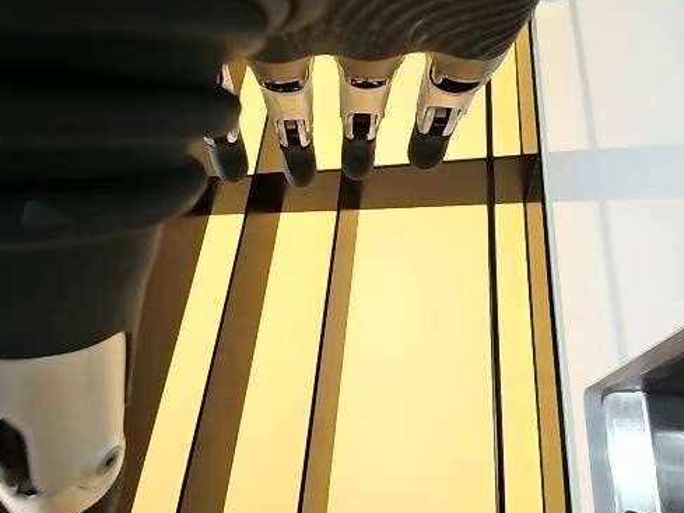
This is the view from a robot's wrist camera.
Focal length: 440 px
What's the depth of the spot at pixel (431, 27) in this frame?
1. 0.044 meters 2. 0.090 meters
2
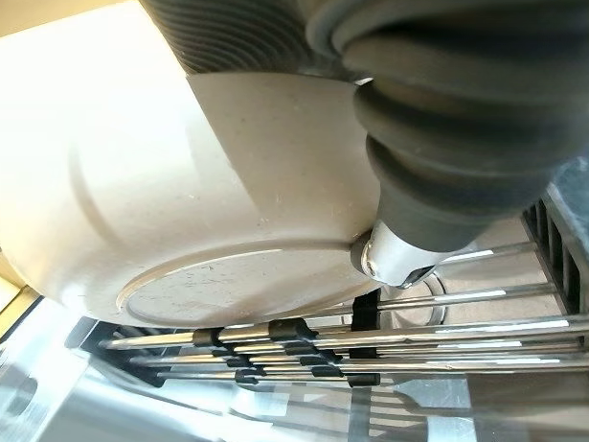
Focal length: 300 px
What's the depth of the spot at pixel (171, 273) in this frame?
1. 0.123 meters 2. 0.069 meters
1
